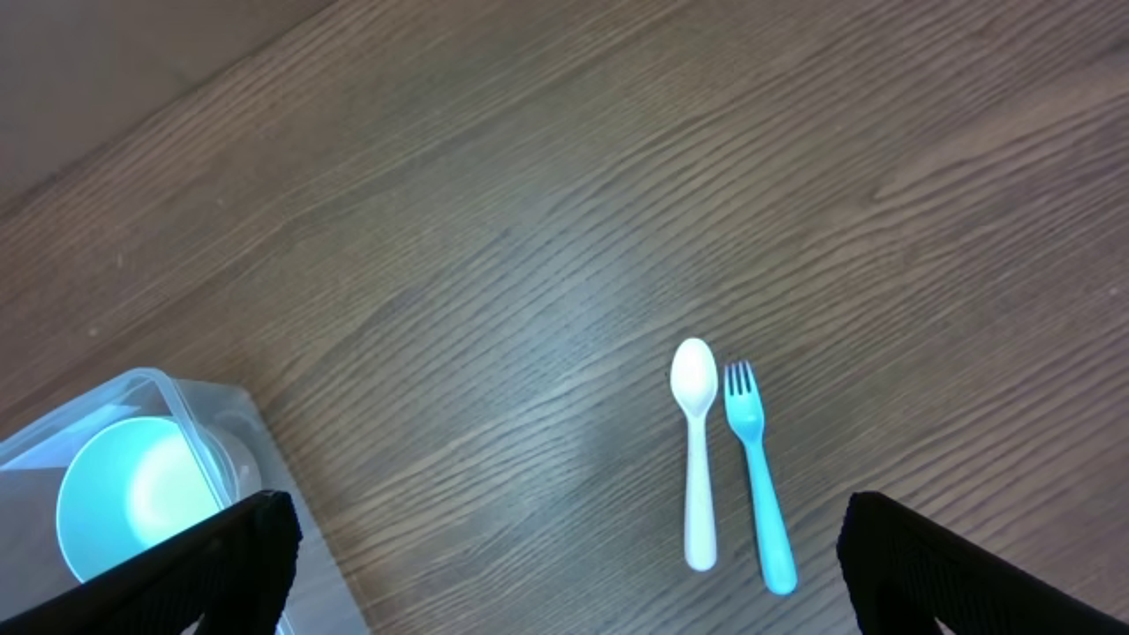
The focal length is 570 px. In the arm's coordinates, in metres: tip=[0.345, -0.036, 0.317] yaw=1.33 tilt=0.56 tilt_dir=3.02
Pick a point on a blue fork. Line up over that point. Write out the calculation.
Blue fork: pixel (743, 397)
Going straight down, the gripper lands at: (595, 418)
Error right in the picture ≈ 0.104 m
Error up in the picture ≈ 0.015 m
Picture right, in the arm's axes = (cos(yaw), sin(yaw)) = (cos(1.33), sin(1.33)) = (0.238, 0.971)
Picture up, in the arm's axes = (-sin(yaw), cos(yaw)) = (-0.971, 0.238)
Move = error right × picture right + error up × picture up = 0.104 × (0.238, 0.971) + 0.015 × (-0.971, 0.238) = (0.010, 0.105) m
Target = tip + move = (0.345, -0.036) + (0.010, 0.105) = (0.355, 0.069) m
Distance to move = √(0.010² + 0.105²) = 0.105 m
Lined up before moving (within 0.02 m)? 0.105 ≥ 0.02, so no
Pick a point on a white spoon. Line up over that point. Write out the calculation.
White spoon: pixel (692, 369)
Going straight down, the gripper lands at: (595, 418)
Error right in the picture ≈ 0.069 m
Error up in the picture ≈ 0.035 m
Picture right, in the arm's axes = (cos(yaw), sin(yaw)) = (cos(1.33), sin(1.33)) = (0.238, 0.971)
Picture up, in the arm's axes = (-sin(yaw), cos(yaw)) = (-0.971, 0.238)
Move = error right × picture right + error up × picture up = 0.069 × (0.238, 0.971) + 0.035 × (-0.971, 0.238) = (-0.018, 0.075) m
Target = tip + move = (0.345, -0.036) + (-0.018, 0.075) = (0.327, 0.039) m
Distance to move = √((-0.018)² + 0.075²) = 0.077 m
Lined up before moving (within 0.02 m)? 0.077 ≥ 0.02, so no
